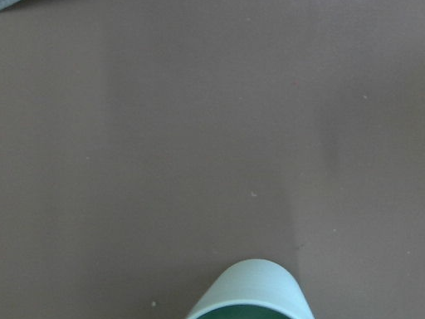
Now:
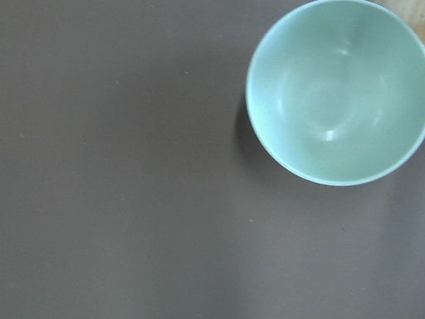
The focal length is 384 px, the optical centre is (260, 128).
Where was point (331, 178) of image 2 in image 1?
out of view
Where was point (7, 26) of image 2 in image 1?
[206, 55]
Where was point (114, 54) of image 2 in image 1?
[357, 60]
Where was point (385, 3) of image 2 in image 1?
out of view
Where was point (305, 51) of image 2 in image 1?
out of view
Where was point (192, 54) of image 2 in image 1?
out of view
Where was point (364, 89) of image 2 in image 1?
out of view
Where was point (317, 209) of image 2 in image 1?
out of view
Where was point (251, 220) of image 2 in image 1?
out of view
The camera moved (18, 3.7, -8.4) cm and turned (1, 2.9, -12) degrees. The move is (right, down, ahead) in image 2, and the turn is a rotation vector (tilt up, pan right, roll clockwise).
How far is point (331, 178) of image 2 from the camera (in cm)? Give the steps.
In image 1: out of view, so can't triangulate
Depth by eye ≈ 27.7 cm
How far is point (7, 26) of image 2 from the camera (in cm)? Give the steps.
In image 1: (206, 55)
Lens distortion: small
With the camera's turn undone = (206, 55) rotated by (-1, -2.9, 12) degrees = (202, 50)
Disparity in x = 202 − 7 = 195 px
Pixels from centre = 202 − 260 = -58 px
Depth = (focal length × move right − pixels from centre × move ahead) ÷ disparity = (384 × 18 − (-58) × (-8.4)) ÷ 195 = (6912 − 487.2) ÷ 195 = 6424.8 ÷ 195 = 32.9 cm
